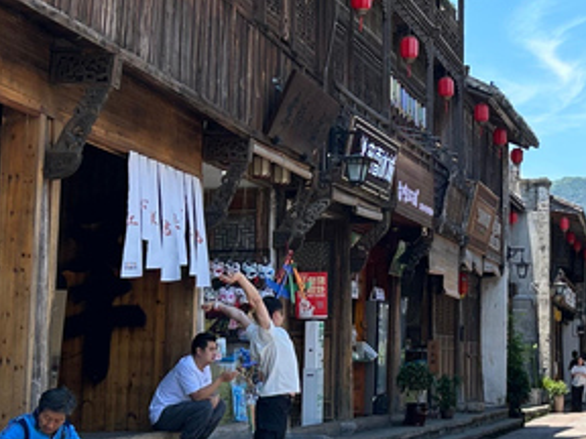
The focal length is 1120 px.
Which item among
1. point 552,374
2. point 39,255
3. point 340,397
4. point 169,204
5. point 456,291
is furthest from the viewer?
point 552,374

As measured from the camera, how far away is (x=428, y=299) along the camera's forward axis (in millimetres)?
21490

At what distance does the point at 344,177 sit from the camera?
559 inches

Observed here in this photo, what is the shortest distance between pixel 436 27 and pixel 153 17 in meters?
10.9

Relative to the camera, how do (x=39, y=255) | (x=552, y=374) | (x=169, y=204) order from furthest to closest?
(x=552, y=374) > (x=169, y=204) > (x=39, y=255)

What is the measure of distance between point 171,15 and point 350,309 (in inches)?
301

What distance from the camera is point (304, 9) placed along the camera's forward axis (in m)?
13.5

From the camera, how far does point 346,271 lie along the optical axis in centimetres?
1636

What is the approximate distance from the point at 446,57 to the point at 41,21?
13.1 metres

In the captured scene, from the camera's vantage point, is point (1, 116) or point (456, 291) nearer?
point (1, 116)

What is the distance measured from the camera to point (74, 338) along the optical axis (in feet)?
36.9

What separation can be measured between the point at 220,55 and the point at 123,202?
5.50 feet

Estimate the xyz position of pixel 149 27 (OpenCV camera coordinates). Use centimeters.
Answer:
(-115, -158, 950)

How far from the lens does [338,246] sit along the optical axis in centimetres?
1637

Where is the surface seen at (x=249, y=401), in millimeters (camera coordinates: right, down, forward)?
(-464, 2018, 12652)

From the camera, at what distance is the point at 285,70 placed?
42.1ft

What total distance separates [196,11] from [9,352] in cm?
373

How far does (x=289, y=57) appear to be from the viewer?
42.7ft

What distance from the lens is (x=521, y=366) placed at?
2467cm

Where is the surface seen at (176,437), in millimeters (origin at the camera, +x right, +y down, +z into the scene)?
(-1040, 1993, 10515)

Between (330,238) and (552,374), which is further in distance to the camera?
(552,374)

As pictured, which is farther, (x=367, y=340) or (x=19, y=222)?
(x=367, y=340)

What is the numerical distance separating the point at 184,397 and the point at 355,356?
736 centimetres
